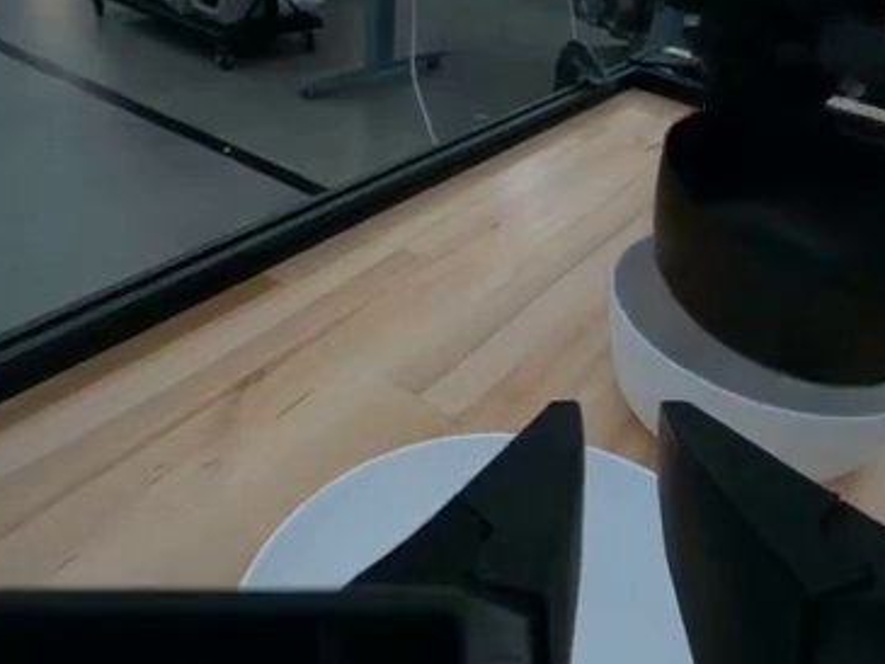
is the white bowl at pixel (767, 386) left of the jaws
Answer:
no
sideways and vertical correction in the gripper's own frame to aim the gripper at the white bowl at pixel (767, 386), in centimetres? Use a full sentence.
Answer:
The sideways and vertical offset from the gripper's axis to the white bowl at pixel (767, 386) is 7.8 centimetres to the right and 8.7 centimetres down.
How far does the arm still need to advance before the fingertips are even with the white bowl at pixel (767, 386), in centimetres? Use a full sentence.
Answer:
Along the gripper's pointing direction, the white bowl at pixel (767, 386) lies ahead of the fingertips by 20.1 centimetres.
